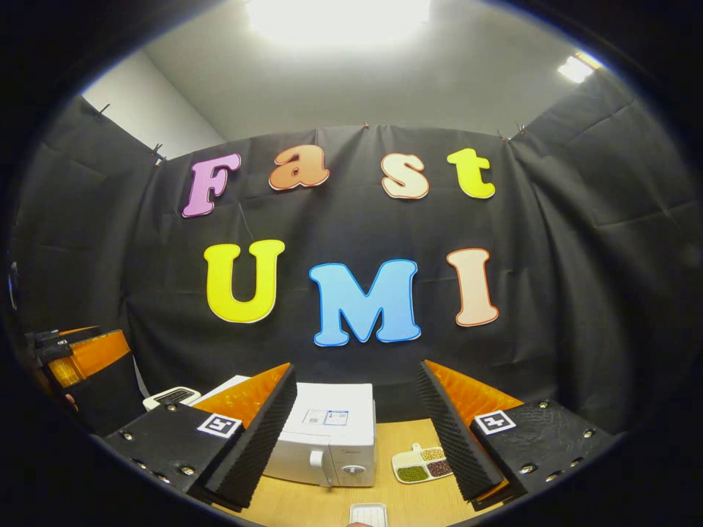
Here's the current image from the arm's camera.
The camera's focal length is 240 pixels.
[request] At what distance from the camera does the white microwave at [324, 435] appear? In centimetres, please.
[reply] 30.4 cm.
[request] At what distance from the camera does the point at [501, 132] appear? In centimetres, please.
[reply] 90.5 cm.
[request] At what distance from the camera does the point at [186, 330] appear? In centimetres, please.
[reply] 66.3 cm.
[request] At what distance from the camera does the point at [537, 266] appear? In centimetres, please.
[reply] 66.0 cm.
[request] At what distance from the camera does the point at [190, 342] appear? In centimetres, please.
[reply] 65.6 cm.
[request] At what distance from the camera does the point at [265, 206] appear? In centimetres, please.
[reply] 76.2 cm.
[request] Let me know whether the point at [404, 430] is farther from the camera than 20 cm. Answer yes or no.
[reply] Yes.
